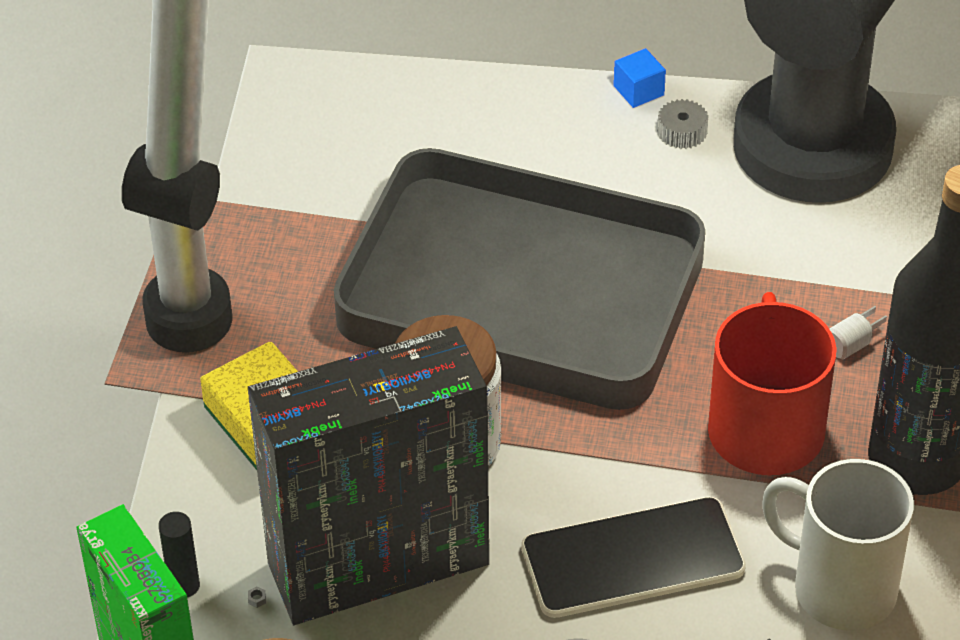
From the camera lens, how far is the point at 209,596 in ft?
6.483

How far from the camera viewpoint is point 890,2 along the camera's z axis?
2127 millimetres

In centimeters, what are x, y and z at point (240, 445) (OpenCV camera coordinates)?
(-18.4, 9.6, 205.7)

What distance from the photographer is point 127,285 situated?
127.52 inches

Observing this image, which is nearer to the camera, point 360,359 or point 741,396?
point 360,359

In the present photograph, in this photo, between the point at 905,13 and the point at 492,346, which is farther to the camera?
the point at 905,13

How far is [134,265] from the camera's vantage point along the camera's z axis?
3.261 m

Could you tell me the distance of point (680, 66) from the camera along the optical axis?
348.7 cm

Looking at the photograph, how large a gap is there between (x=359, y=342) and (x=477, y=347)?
0.173m

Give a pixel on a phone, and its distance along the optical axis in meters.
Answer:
[632, 556], 1.986 meters

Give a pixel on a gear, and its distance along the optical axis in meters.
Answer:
(682, 124), 2.276 meters

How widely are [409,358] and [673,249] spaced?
16.09 inches

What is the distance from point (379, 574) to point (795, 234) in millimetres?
498

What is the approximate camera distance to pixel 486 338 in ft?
6.545

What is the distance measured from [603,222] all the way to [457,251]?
125mm

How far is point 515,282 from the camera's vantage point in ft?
7.137

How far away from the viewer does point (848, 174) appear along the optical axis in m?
2.215

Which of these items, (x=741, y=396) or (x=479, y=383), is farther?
(x=741, y=396)

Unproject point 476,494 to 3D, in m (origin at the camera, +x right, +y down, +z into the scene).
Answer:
(-0.003, 0.125, 1.923)
